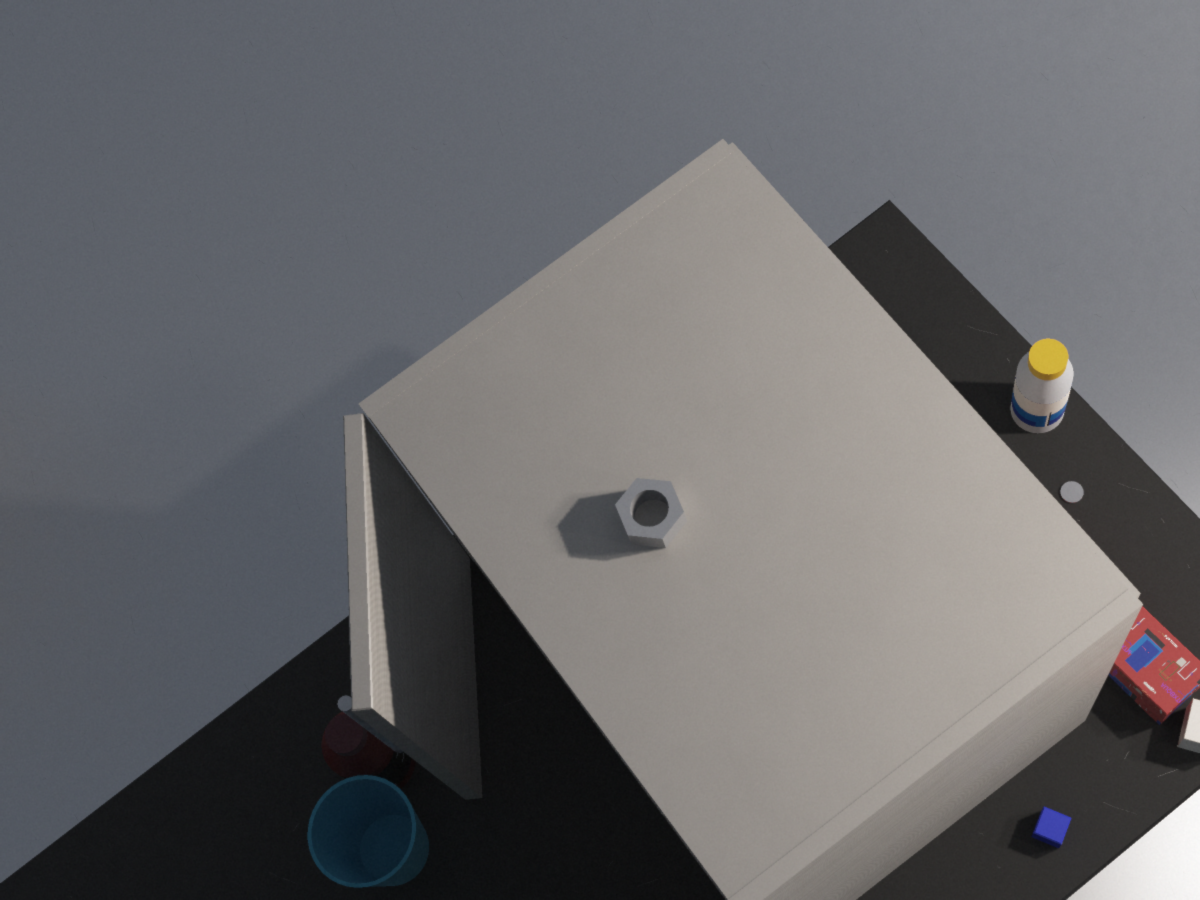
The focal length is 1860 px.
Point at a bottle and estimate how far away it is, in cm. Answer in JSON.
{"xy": [1042, 387], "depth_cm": 146.3}
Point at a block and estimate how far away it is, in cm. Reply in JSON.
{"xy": [1051, 827], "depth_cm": 141.5}
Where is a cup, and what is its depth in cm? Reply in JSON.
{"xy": [367, 834], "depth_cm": 150.6}
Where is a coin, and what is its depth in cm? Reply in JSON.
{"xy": [1071, 492], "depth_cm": 152.1}
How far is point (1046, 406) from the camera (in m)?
1.487
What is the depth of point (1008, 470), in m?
1.175
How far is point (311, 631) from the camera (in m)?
2.303
